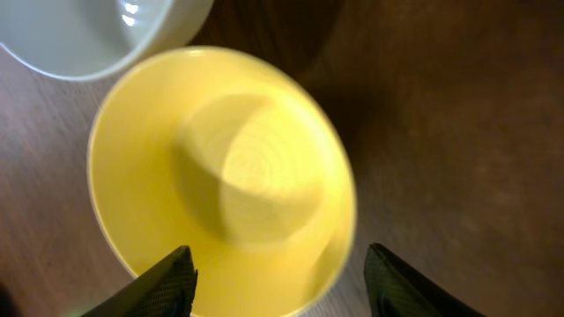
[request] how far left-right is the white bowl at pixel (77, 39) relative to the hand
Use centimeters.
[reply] For the white bowl at pixel (77, 39): 10.9 cm left.
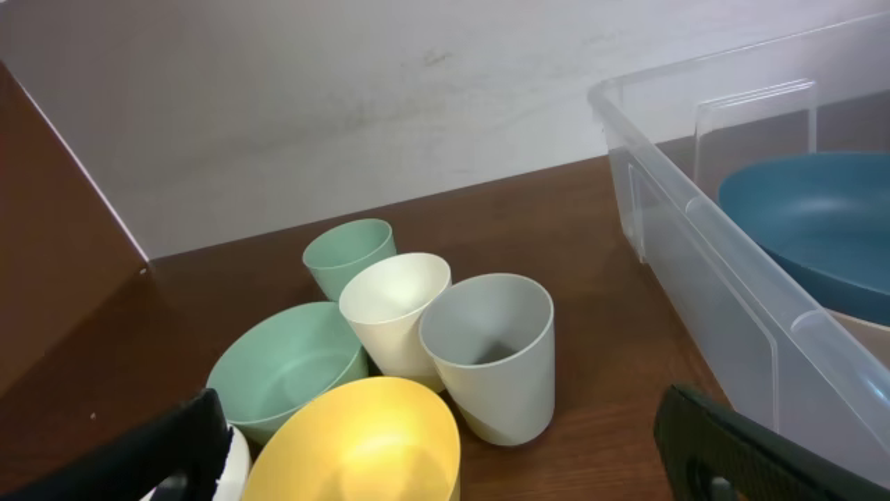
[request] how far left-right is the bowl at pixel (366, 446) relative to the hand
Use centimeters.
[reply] For the bowl at pixel (366, 446): 5.1 cm left.
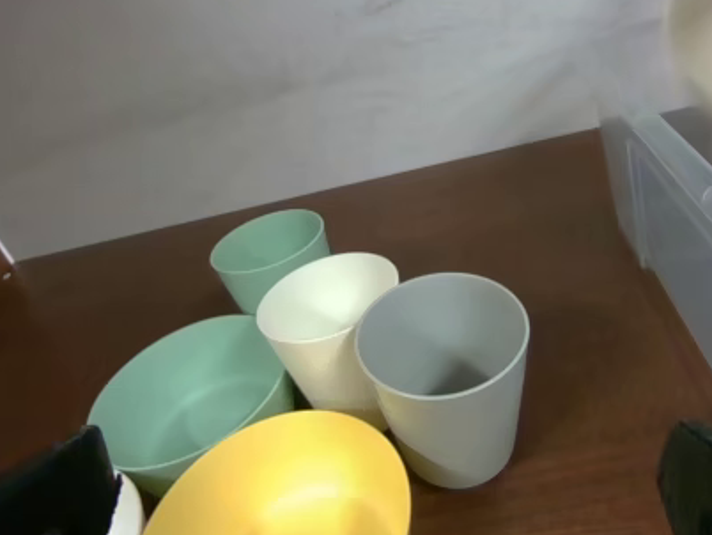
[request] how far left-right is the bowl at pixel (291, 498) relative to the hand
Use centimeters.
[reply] For the bowl at pixel (291, 498): 5.1 cm left.
